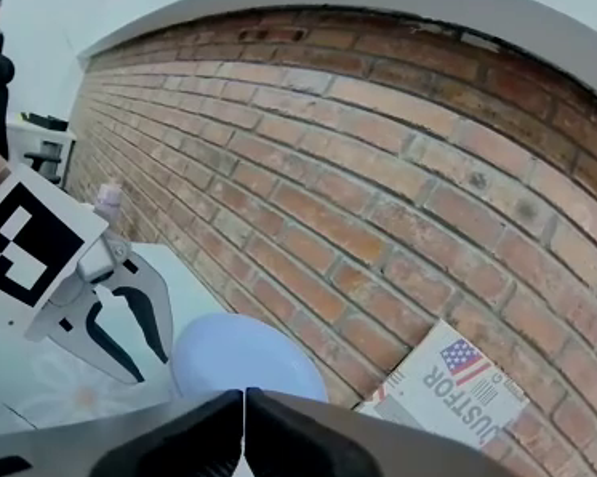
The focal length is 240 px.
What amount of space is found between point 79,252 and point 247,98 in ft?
1.96

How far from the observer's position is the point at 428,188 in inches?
15.14

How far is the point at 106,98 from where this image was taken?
1.15m

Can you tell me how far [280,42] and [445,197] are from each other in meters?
0.54

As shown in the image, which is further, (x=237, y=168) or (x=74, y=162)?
(x=74, y=162)

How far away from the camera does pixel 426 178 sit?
1.270ft

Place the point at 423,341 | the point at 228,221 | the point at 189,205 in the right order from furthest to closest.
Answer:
the point at 189,205 → the point at 228,221 → the point at 423,341

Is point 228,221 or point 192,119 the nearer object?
point 228,221

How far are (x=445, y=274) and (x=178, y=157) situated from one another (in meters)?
0.75

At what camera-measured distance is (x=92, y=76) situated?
150.5 cm

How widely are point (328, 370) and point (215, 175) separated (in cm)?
52.7

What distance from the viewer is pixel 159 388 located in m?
0.26

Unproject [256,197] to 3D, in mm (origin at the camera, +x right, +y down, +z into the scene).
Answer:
(-90, -92, 532)

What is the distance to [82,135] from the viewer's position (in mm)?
1345

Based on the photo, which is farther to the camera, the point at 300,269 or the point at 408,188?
the point at 300,269

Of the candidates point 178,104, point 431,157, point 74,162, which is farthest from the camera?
point 74,162

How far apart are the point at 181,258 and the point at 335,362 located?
48.7 centimetres

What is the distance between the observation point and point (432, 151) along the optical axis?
1.262 ft

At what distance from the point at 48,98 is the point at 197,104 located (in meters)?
2.66

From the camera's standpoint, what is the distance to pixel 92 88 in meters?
1.42

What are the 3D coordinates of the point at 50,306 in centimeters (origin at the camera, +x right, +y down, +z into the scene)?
(-16.6, 4.3, 10.6)

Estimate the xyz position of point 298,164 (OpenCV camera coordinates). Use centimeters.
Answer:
(0.3, -15.1, 49.2)

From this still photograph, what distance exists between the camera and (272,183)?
515 mm
